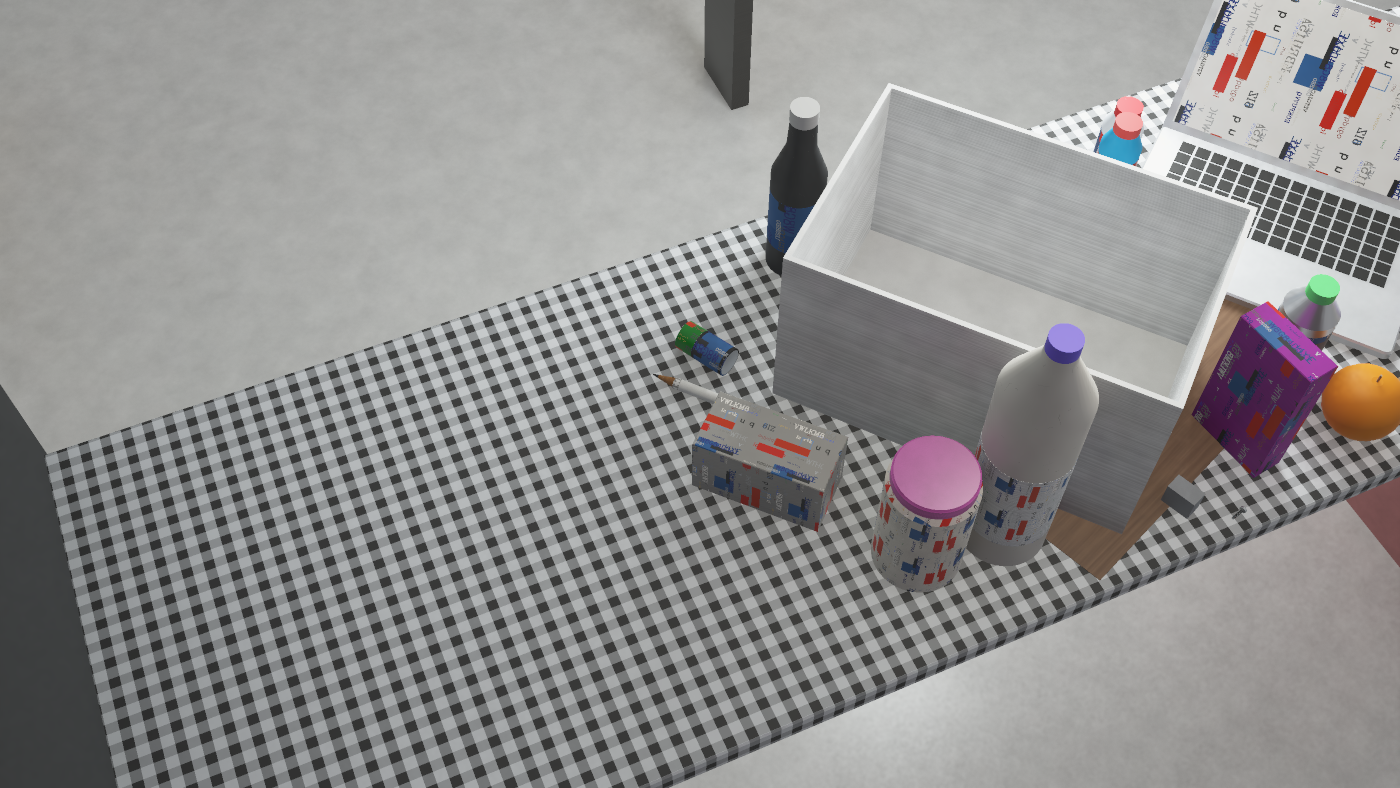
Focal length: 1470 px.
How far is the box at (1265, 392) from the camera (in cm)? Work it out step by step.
Physical size ~ 9.8 cm
Edges: (1218, 363), (1306, 417)
Size in the image = sqrt((1306 - 1218)**2 + (417 - 363)**2) = 103 px
Distance = focal length * physical size / size in the image = 1470 * 9.8 / 103 = 139.9 cm
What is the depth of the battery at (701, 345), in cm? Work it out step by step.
Physical size ~ 6.9 cm
Edges: (679, 331), (733, 365)
Size in the image = sqrt((733 - 679)**2 + (365 - 331)**2) = 64 px
Distance = focal length * physical size / size in the image = 1470 * 6.9 / 64 = 158.5 cm
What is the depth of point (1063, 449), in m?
1.258
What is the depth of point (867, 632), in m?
1.387
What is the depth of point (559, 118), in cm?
310.0
